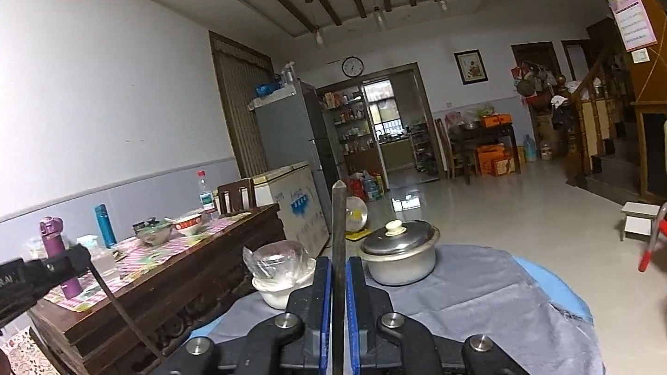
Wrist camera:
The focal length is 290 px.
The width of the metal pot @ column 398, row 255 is 0.187 meters.
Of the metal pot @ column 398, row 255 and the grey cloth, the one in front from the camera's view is the grey cloth.
